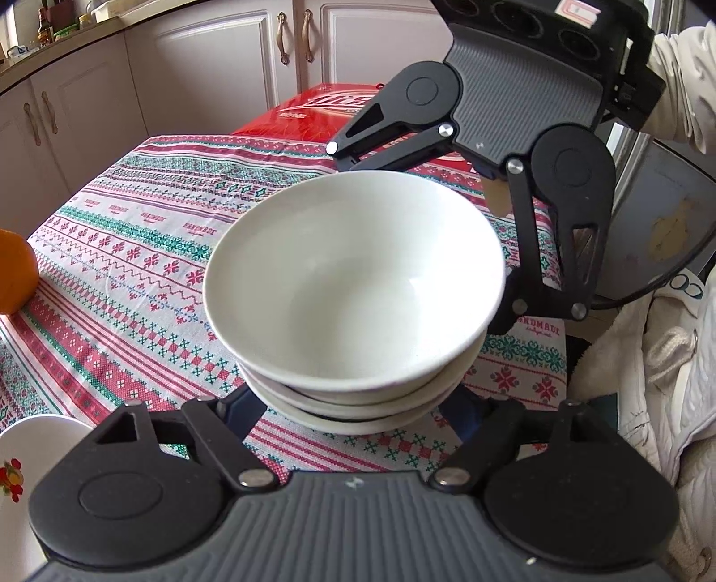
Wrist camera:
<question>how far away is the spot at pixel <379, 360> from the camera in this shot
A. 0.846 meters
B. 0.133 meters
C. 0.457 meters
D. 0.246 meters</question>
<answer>B. 0.133 meters</answer>
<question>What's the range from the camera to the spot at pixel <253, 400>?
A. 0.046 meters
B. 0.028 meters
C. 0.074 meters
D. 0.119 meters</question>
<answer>D. 0.119 meters</answer>
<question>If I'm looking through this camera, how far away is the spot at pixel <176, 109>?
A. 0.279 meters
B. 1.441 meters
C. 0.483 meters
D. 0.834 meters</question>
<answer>D. 0.834 meters</answer>
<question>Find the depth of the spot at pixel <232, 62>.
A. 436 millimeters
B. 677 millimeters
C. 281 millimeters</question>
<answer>B. 677 millimeters</answer>
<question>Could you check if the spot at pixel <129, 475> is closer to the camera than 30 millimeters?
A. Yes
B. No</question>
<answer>B. No</answer>
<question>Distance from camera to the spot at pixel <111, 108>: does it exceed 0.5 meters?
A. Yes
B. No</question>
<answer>A. Yes</answer>
